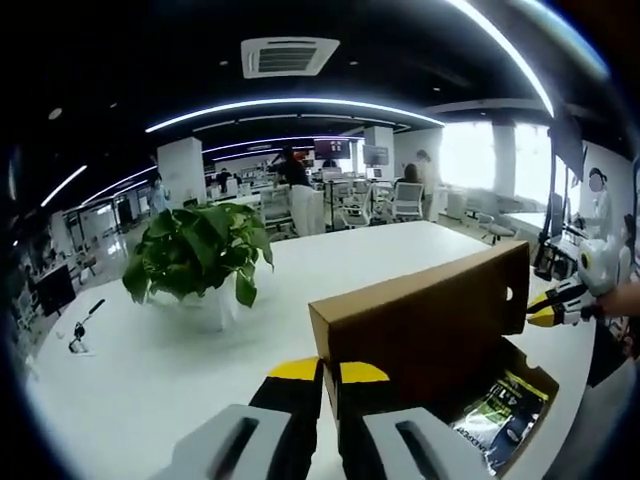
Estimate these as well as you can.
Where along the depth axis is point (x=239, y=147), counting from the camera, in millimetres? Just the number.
5057
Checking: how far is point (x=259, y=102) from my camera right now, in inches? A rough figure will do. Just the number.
112
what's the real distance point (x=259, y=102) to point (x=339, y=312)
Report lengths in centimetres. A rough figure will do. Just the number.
418
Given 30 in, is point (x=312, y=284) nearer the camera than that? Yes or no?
Yes.
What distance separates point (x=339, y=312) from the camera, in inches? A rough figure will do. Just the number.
4
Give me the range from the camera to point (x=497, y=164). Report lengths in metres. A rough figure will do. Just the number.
3.04
